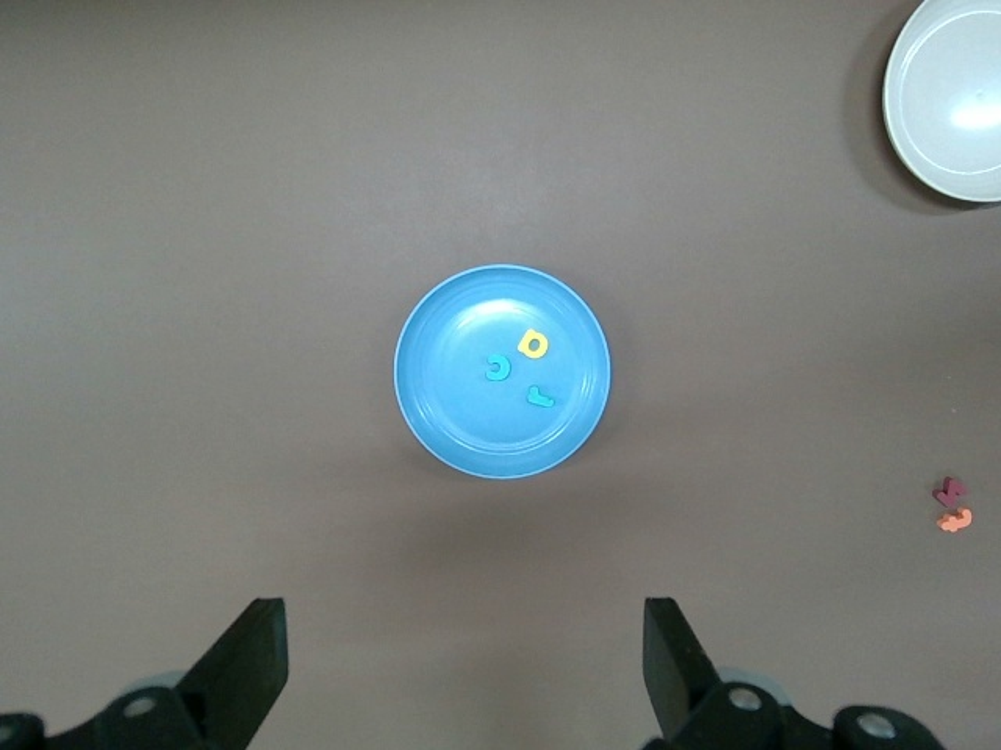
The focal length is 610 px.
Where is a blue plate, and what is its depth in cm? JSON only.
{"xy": [502, 375], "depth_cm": 56.8}
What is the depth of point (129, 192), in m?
0.55
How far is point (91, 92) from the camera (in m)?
0.54
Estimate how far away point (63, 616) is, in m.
0.61
